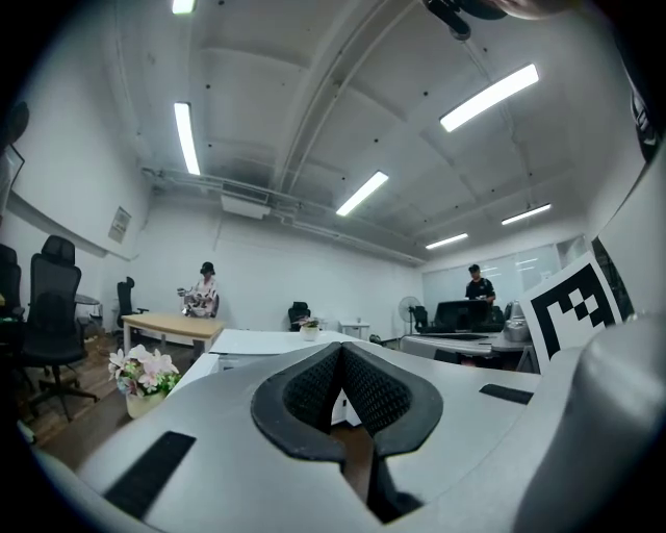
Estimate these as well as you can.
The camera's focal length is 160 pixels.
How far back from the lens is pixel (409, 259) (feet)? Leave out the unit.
16.8
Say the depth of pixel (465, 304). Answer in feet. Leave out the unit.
2.3
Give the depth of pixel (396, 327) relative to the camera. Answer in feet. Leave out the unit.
15.2
